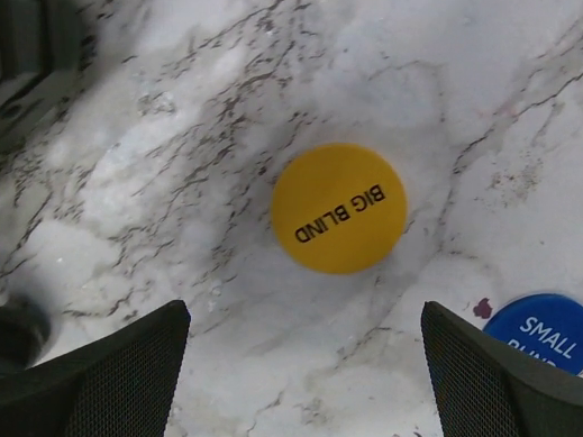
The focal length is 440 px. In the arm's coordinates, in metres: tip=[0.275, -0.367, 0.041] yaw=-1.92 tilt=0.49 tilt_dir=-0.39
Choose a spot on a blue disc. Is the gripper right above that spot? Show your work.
Blue disc: pixel (548, 326)
Where the gripper would land: (305, 282)
Gap right in the picture ≈ 0.098 m
Gap up in the picture ≈ -0.021 m
Picture right, in the arm's axes = (cos(yaw), sin(yaw)) = (cos(-1.92), sin(-1.92)) = (-0.342, -0.940)
Picture up, in the arm's axes = (-sin(yaw), cos(yaw)) = (0.940, -0.342)
Move = gap right · picture right + gap up · picture up = 0.098 · (-0.342, -0.940) + (-0.021) · (0.940, -0.342) = (-0.053, -0.085) m
New position = tip + move = (0.275, -0.367) + (-0.053, -0.085) = (0.222, -0.452) m
Distance to move = √((-0.053)² + (-0.085)²) = 0.100 m
Lined up (within 0.02 m)? 0.100 ≥ 0.02, so no
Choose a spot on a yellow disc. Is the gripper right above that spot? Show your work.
Yellow disc: pixel (338, 210)
Where the gripper would land: (305, 282)
Gap right in the picture ≈ 0.012 m
Gap up in the picture ≈ 0.029 m
Picture right, in the arm's axes = (cos(yaw), sin(yaw)) = (cos(-1.92), sin(-1.92)) = (-0.342, -0.940)
Picture up, in the arm's axes = (-sin(yaw), cos(yaw)) = (0.940, -0.342)
Move = gap right · picture right + gap up · picture up = 0.012 · (-0.342, -0.940) + 0.029 · (0.940, -0.342) = (0.023, -0.021) m
New position = tip + move = (0.275, -0.367) + (0.023, -0.021) = (0.298, -0.388) m
Distance to move = √(0.023² + (-0.021)²) = 0.031 m
Lined up (within 0.02 m)? 0.031 ≥ 0.02, so no
